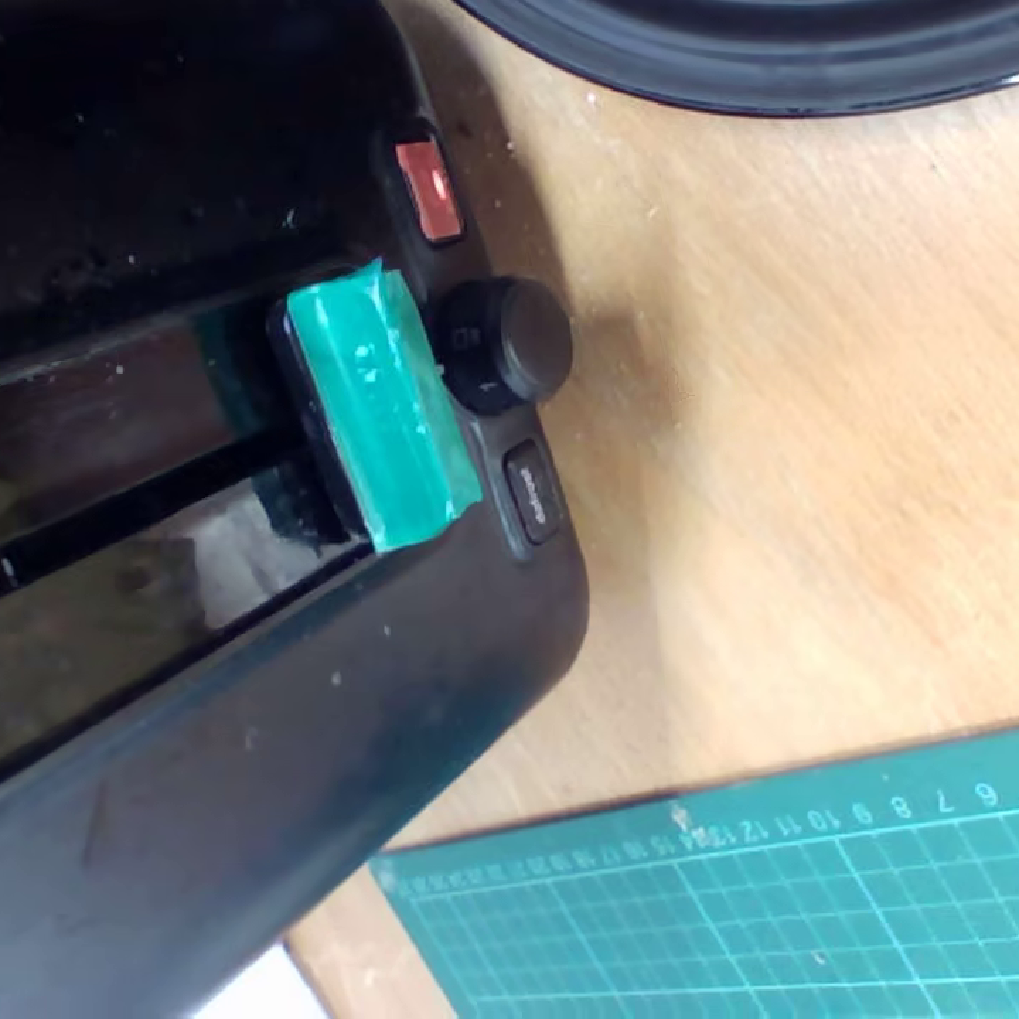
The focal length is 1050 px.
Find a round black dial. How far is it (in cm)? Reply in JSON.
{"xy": [507, 344], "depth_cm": 27.5}
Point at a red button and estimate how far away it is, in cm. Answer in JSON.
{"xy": [432, 188], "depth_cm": 28.3}
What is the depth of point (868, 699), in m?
0.333
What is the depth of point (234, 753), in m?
0.226
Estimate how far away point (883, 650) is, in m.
0.323
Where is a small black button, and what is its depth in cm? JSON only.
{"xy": [537, 494], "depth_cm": 31.3}
